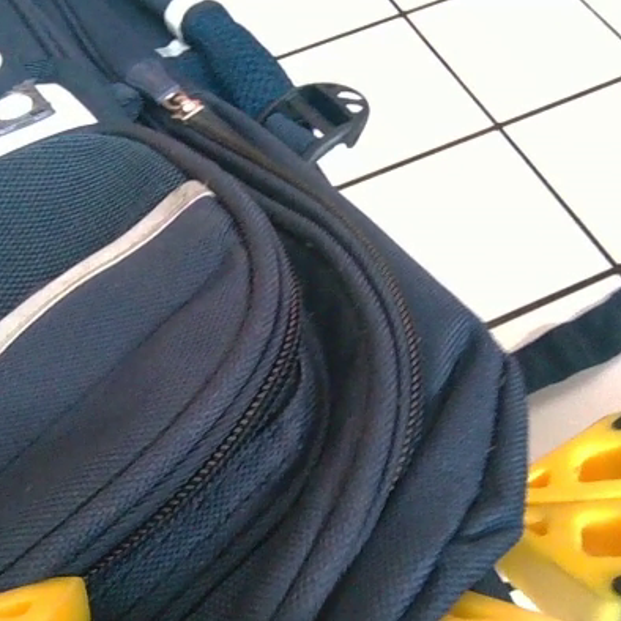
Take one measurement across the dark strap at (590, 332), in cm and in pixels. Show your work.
Physical span ≈ 2.3 cm
Endpoints: (580, 316), (607, 360)
Span in pixels = √((607 − 580)² + (360 − 316)²) = 52 px
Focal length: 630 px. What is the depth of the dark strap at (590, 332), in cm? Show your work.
Distance from the camera = focal length × physical span / span in pixels = 630 × 2.3 / 52 = 27.9 cm
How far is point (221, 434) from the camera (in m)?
0.096
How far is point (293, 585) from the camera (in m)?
0.081
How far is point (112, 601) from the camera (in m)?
0.090
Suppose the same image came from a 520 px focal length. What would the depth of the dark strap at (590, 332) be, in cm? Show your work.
Distance from the camera = focal length × physical span / span in pixels = 520 × 2.3 / 52 = 23.0 cm
